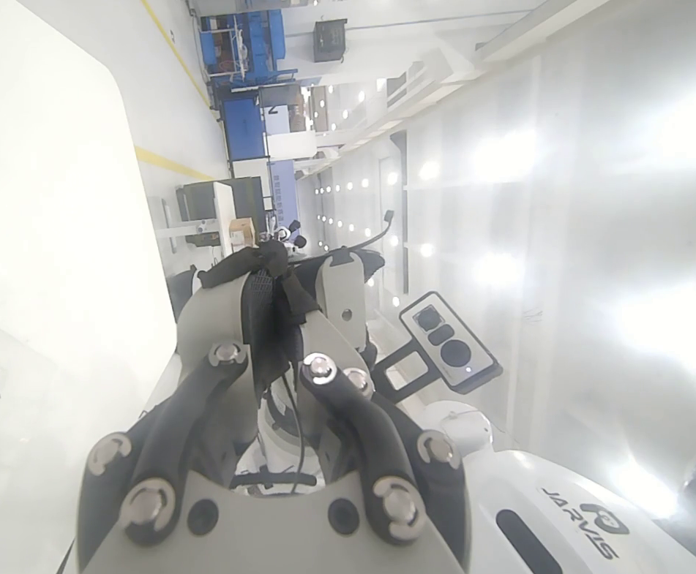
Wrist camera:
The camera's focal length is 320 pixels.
- the point at x=620, y=25 camera depth: 3.8 meters
- far object the point at x=227, y=510 vs the point at x=118, y=58: The point at x=118, y=58
- estimated depth of the point at x=447, y=105: 5.8 meters
- the point at x=143, y=92 camera depth: 2.3 meters
- the point at x=538, y=338 compared to the point at x=445, y=216, nearer: The point at x=538, y=338
- spatial distance the point at x=620, y=25 to the point at x=447, y=105: 2.3 meters
